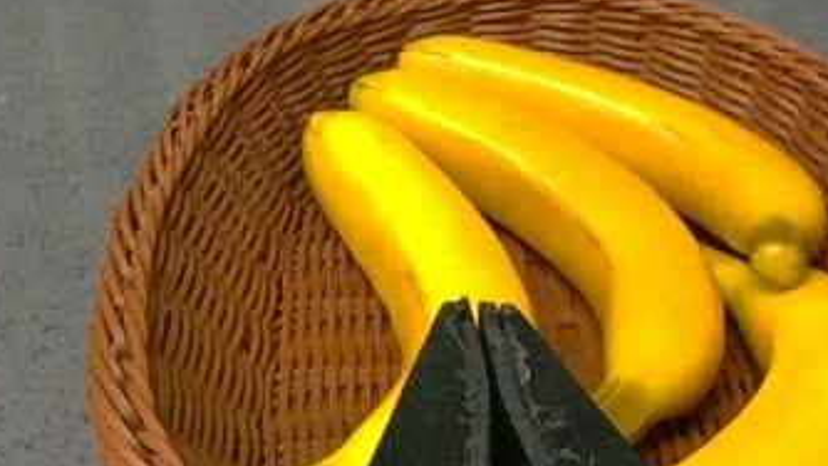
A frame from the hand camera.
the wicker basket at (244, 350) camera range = 31.8cm
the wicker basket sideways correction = 4.7cm left
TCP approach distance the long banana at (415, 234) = 18.2cm
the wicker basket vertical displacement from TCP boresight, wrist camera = 15.9cm down
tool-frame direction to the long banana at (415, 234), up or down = down
